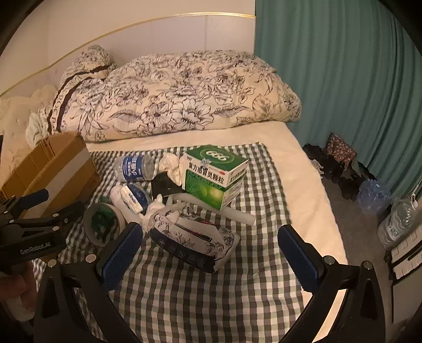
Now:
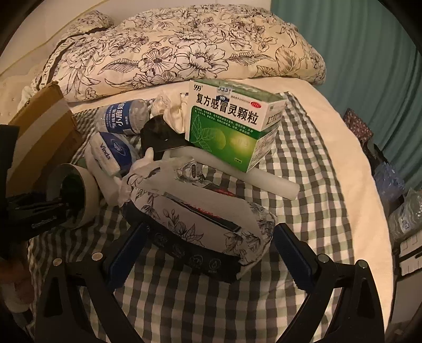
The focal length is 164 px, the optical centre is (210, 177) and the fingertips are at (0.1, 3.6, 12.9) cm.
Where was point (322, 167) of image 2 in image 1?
[275, 202]
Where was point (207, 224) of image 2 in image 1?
[196, 238]
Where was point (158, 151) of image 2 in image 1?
[164, 196]
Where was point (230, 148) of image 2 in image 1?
[210, 196]
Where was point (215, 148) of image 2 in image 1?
[201, 196]
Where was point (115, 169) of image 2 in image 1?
[139, 209]
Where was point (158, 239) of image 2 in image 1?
[170, 248]
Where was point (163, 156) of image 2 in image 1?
[168, 199]
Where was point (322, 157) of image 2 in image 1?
[276, 195]
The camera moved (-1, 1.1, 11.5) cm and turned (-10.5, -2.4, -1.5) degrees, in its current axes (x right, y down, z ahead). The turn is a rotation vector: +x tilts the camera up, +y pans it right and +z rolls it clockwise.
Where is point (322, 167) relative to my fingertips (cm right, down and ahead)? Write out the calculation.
In image 1: (275, 202)
Lens distortion: too large to triangulate
Depth by eye ≈ 17.7 cm
Right of the camera ≈ 14.6 cm
Down from the camera ≈ -1.3 cm
From the fingertips = (right, down, depth) − fingertips = (14.6, -1.3, 17.7) − (0.1, 3.6, 12.9) = (14.5, -4.9, 4.8) cm
Between the fingers? no
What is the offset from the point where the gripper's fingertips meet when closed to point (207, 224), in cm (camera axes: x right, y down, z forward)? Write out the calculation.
In image 1: (196, 238)
Lens distortion: too large to triangulate
Depth by eye ≈ 10.7 cm
Right of the camera = (x − centre x) × depth / focal length = (207 − 210) × 10.7 / 164 = -0.2 cm
Down from the camera = (y − centre y) × depth / focal length = (224 − 177) × 10.7 / 164 = 3.1 cm
From the fingertips = (right, down, depth) − fingertips = (-0.2, 3.1, 10.7) − (0.1, 3.6, 12.9) = (-0.3, -0.5, -2.2) cm
Between the fingers? yes
